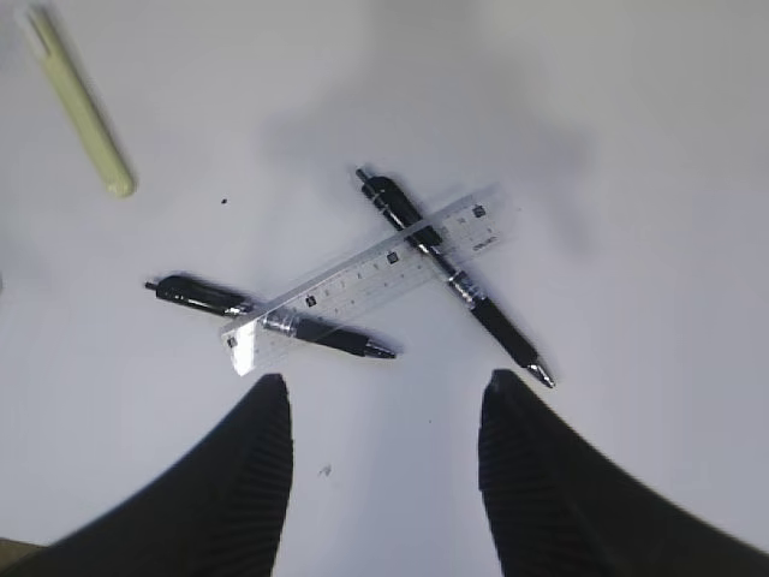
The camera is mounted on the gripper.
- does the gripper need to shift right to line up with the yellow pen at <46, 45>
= No.
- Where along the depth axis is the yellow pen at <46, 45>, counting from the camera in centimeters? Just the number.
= 35.0
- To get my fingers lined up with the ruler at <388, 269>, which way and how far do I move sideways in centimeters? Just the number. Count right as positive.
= 0.7
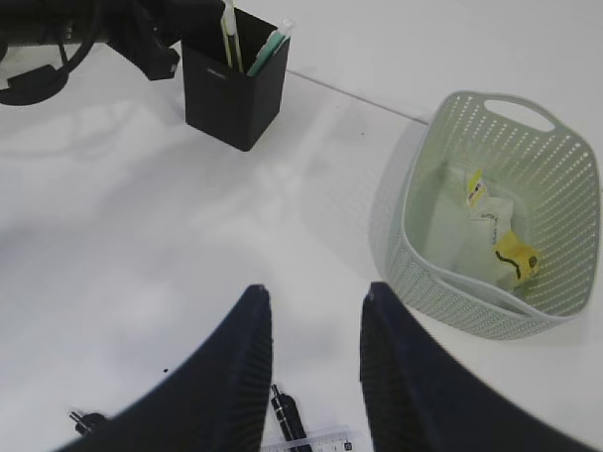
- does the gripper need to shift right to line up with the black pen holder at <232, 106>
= No.
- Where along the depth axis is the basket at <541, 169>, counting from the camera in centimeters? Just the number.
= 48.8
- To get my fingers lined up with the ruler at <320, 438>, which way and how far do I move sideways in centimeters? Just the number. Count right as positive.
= 0.6
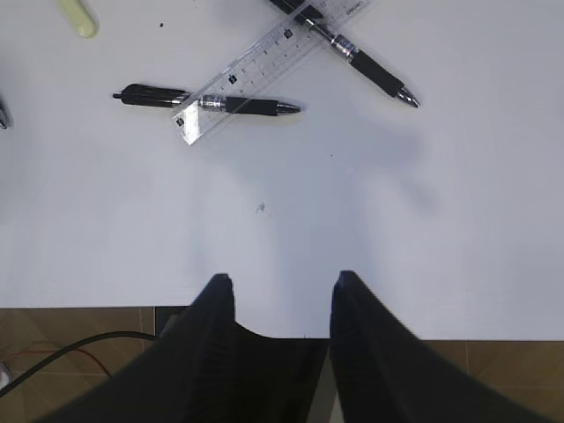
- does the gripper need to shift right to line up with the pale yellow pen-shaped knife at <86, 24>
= No.
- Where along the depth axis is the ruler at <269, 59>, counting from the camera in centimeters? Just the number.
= 30.3
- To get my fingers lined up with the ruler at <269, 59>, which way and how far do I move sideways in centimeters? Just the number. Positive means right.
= -0.3
